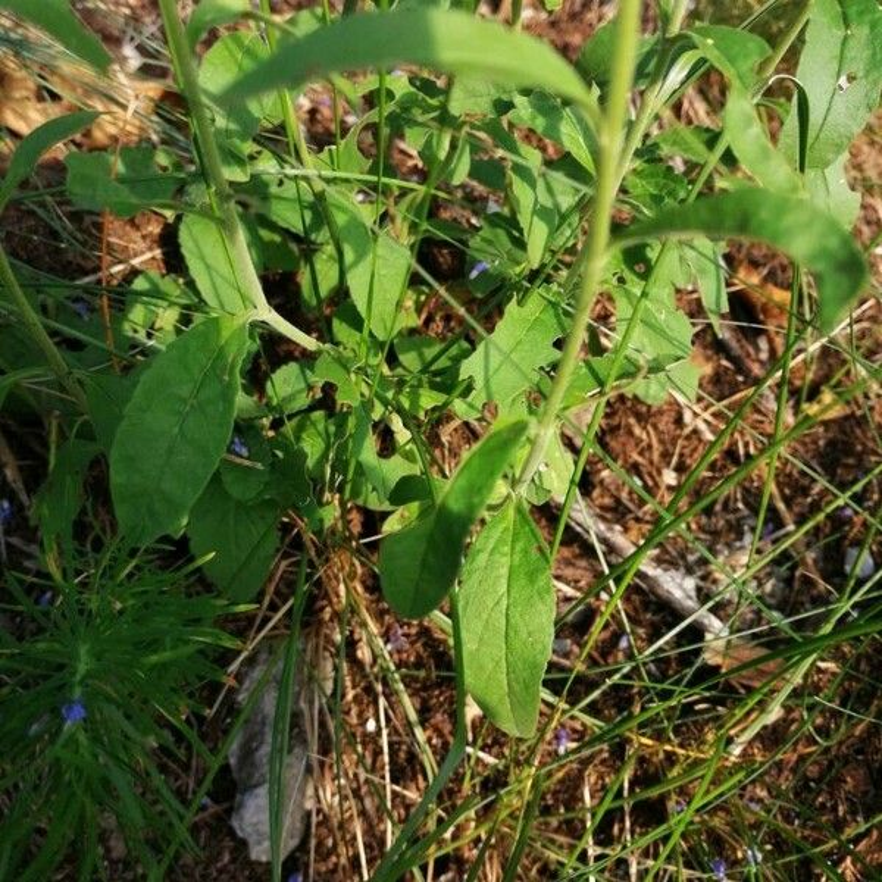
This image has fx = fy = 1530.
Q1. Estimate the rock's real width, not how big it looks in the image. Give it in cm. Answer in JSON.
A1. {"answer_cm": 2.5}

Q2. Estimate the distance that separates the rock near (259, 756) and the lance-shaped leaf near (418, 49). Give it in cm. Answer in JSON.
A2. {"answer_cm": 28.7}

